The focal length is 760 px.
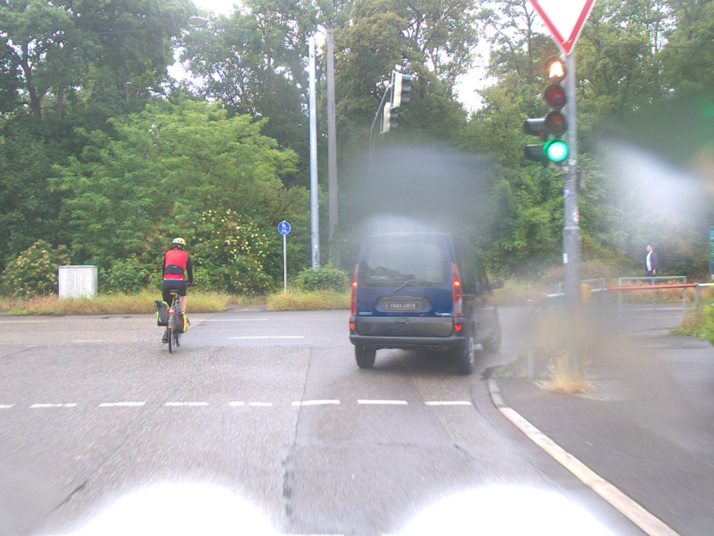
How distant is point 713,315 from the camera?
899 centimetres

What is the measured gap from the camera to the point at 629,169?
110 feet

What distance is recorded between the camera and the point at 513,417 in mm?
7338

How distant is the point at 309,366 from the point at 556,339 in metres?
4.82

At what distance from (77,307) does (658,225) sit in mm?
22866

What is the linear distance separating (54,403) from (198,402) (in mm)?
1533

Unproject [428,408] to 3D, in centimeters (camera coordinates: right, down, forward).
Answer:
(71, 134, 764)

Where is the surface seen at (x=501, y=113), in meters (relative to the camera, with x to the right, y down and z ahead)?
(6.79, -6.89, 36.01)

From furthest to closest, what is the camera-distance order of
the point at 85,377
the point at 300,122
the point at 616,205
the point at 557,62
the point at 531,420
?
the point at 300,122
the point at 616,205
the point at 85,377
the point at 557,62
the point at 531,420

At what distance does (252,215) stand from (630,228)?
1587 cm

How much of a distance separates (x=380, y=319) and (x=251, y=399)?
2259 mm

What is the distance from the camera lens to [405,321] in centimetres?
981

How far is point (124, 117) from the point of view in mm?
33227

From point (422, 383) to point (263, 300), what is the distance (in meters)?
20.6

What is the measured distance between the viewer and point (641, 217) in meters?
32.3

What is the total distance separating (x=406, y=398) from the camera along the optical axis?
830 centimetres

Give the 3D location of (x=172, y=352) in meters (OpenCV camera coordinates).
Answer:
(-2.95, 1.29, 12.15)

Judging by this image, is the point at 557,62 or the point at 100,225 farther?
the point at 100,225

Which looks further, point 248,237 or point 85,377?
point 248,237

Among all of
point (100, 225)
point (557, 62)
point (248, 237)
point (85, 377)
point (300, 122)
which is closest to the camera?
point (557, 62)

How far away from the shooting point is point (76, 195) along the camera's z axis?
109 feet

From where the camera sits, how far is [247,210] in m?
31.9

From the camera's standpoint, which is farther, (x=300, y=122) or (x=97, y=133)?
(x=300, y=122)
